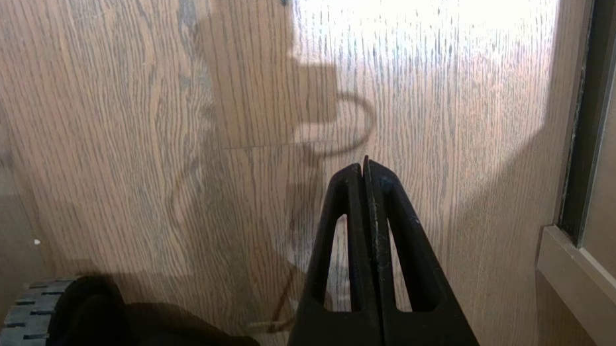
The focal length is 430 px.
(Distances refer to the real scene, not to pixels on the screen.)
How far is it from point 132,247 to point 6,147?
174 millimetres

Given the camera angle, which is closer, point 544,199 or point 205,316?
point 544,199

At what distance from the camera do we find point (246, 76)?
445 millimetres

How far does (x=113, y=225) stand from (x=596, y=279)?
528 millimetres

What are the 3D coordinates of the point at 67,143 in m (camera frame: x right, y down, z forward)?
(-0.267, -0.032, 0.478)

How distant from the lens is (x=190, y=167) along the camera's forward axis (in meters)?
0.483

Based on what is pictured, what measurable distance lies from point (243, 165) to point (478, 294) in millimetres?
344

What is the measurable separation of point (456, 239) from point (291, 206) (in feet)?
0.674

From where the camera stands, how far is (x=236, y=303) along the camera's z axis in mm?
548

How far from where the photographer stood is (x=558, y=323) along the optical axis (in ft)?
1.837

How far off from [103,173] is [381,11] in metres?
0.350

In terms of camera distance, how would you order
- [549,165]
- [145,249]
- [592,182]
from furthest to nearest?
1. [145,249]
2. [549,165]
3. [592,182]

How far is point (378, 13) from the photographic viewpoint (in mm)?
420

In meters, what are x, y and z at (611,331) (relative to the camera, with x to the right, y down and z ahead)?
(0.273, 0.143, 0.363)

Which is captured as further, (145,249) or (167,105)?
(145,249)

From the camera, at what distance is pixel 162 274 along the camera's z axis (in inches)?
21.10

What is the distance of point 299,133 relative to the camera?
0.465m

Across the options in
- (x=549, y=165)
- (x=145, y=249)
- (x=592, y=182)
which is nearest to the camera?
(x=592, y=182)

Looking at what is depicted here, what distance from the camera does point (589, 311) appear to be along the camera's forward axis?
0.398 metres

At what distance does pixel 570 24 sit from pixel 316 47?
258 millimetres

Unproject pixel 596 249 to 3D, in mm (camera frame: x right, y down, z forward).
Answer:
(288, 77, 407)

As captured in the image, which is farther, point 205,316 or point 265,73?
point 205,316

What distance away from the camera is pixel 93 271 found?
0.538 m
